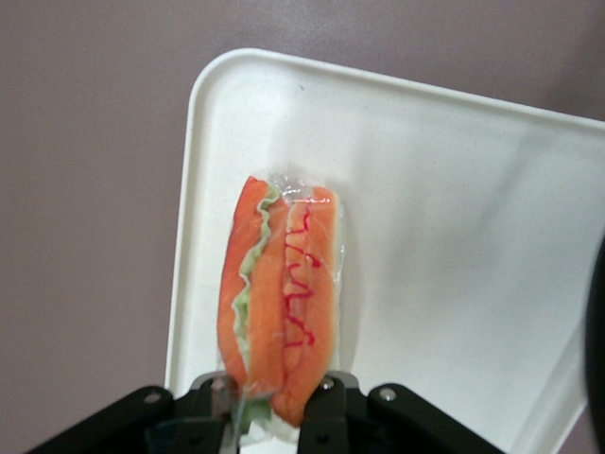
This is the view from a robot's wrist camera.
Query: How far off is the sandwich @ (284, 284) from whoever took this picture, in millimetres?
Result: approx. 139 millimetres
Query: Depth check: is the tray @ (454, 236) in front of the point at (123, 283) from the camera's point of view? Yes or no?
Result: yes
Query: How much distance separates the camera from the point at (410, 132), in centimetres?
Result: approx. 19.4 centimetres
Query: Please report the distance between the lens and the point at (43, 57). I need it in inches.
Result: approx. 8.3 inches
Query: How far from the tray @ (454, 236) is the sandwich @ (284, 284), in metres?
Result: approx. 0.117 metres
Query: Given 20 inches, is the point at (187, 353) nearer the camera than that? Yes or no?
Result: yes
